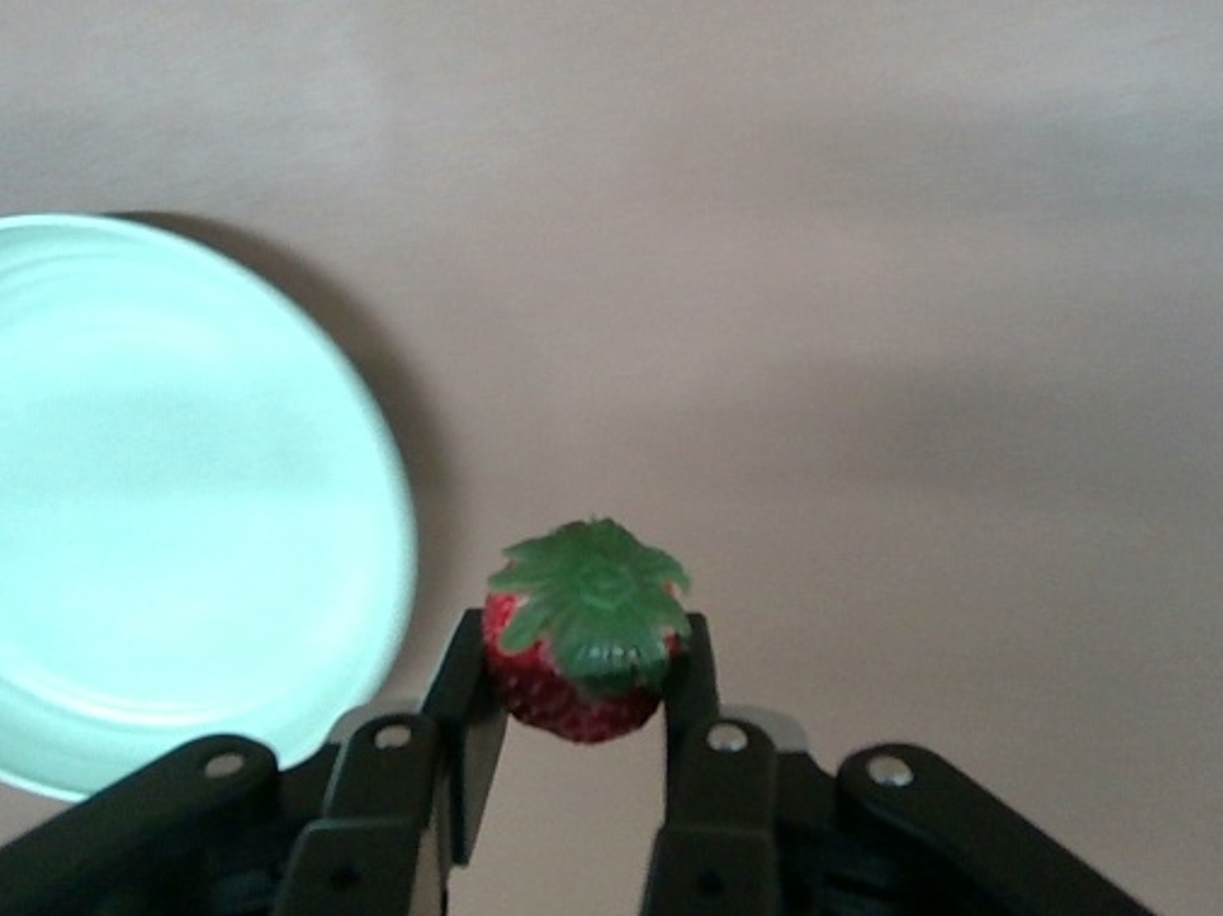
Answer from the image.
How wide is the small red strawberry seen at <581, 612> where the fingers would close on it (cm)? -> 3.0 cm
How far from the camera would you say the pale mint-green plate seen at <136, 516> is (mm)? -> 312 mm
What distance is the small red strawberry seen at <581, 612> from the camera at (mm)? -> 135 mm
